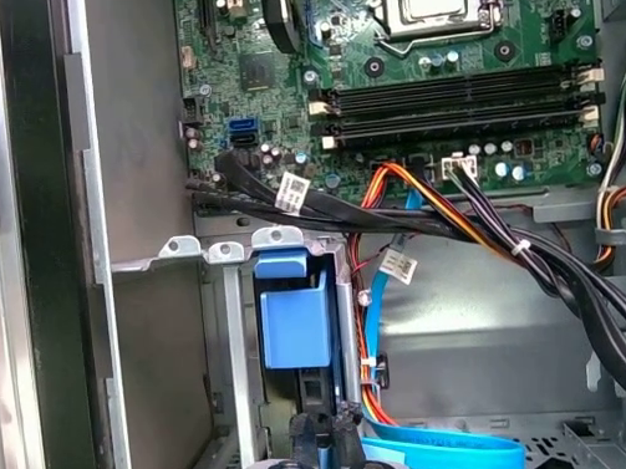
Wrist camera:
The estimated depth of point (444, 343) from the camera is 31.4 cm.
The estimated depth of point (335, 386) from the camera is 17.3 cm.
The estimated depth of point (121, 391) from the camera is 16.0 cm.
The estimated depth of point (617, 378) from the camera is 19.1 cm.
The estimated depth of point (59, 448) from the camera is 15.5 cm.
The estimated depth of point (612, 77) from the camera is 29.2 cm.
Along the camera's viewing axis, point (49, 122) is 15.3 cm out.
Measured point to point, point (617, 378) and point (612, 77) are 18.6 cm apart.
